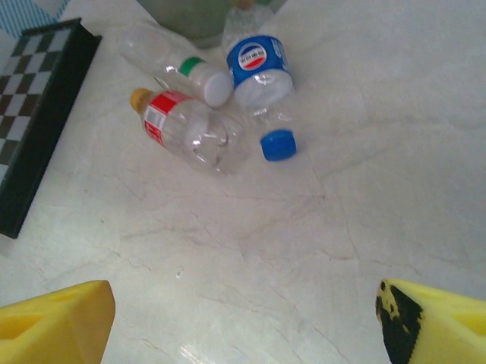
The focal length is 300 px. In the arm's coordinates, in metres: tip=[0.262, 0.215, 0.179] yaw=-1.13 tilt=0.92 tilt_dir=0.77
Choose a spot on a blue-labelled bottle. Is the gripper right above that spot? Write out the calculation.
Blue-labelled bottle: at (258, 64)
Going straight down, the gripper lands at: (327, 301)
Offset right in the picture: about -0.026 m
Offset up in the picture: about 0.197 m
Picture right, in the arm's axes = (cos(yaw), sin(yaw)) = (cos(-1.13), sin(-1.13)) = (0.427, -0.904)
Picture up, in the arm's axes = (-sin(yaw), cos(yaw)) = (0.904, 0.427)
Move = offset right * picture right + offset up * picture up = -0.026 * (0.427, -0.904) + 0.197 * (0.904, 0.427) = (0.167, 0.108) m
Goal = tip + move = (0.262, 0.215) + (0.167, 0.108) = (0.429, 0.323) m
Length of the move = sqrt(0.167^2 + 0.108^2) = 0.199 m
Lined up (within 0.02 m)? 0.199 >= 0.02, so no
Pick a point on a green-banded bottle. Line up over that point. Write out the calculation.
Green-banded bottle: at (178, 64)
Going straight down, the gripper lands at: (327, 301)
Offset right in the picture: about -0.120 m
Offset up in the picture: about 0.240 m
Picture right, in the arm's axes = (cos(yaw), sin(yaw)) = (cos(-1.13), sin(-1.13)) = (0.427, -0.904)
Picture up, in the arm's axes = (-sin(yaw), cos(yaw)) = (0.904, 0.427)
Move = offset right * picture right + offset up * picture up = -0.120 * (0.427, -0.904) + 0.240 * (0.904, 0.427) = (0.166, 0.211) m
Goal = tip + move = (0.262, 0.215) + (0.166, 0.211) = (0.428, 0.426) m
Length of the move = sqrt(0.166^2 + 0.211^2) = 0.268 m
Lined up already (within 0.02 m)? 0.268 >= 0.02, so no
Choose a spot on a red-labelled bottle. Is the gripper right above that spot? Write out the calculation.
Red-labelled bottle: at (186, 129)
Going straight down, the gripper lands at: (327, 301)
Offset right in the picture: about -0.101 m
Offset up in the picture: about 0.150 m
Picture right, in the arm's axes = (cos(yaw), sin(yaw)) = (cos(-1.13), sin(-1.13)) = (0.427, -0.904)
Picture up, in the arm's axes = (-sin(yaw), cos(yaw)) = (0.904, 0.427)
Move = offset right * picture right + offset up * picture up = -0.101 * (0.427, -0.904) + 0.150 * (0.904, 0.427) = (0.092, 0.155) m
Goal = tip + move = (0.262, 0.215) + (0.092, 0.155) = (0.354, 0.370) m
Length of the move = sqrt(0.092^2 + 0.155^2) = 0.180 m
Lined up (within 0.02 m)? 0.180 >= 0.02, so no
